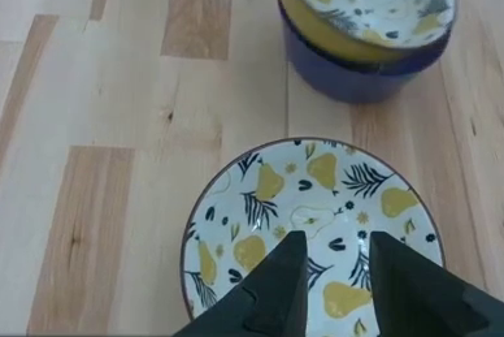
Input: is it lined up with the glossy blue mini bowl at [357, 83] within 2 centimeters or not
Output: no
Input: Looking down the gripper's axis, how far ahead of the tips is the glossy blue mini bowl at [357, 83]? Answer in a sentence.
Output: The approach-axis offset between the TCP and the glossy blue mini bowl at [357, 83] is 0.180 meters.
